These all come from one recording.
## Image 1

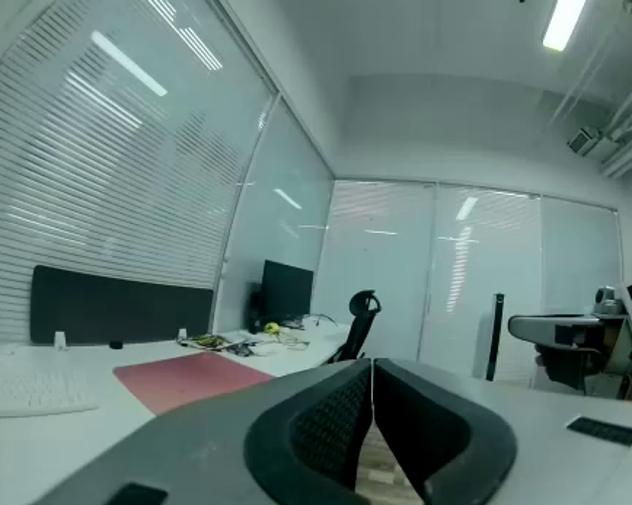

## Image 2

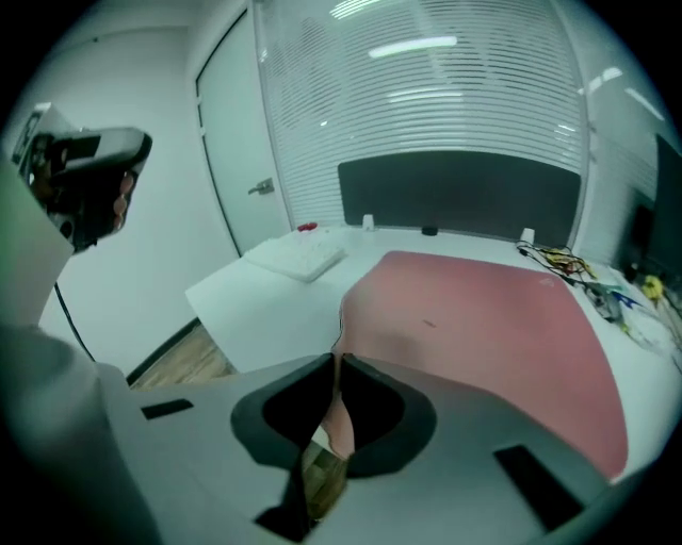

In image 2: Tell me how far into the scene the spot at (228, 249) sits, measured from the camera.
That's 1.41 m.
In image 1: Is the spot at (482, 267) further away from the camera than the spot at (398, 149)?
No
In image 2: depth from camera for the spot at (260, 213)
Looks like 0.96 m.
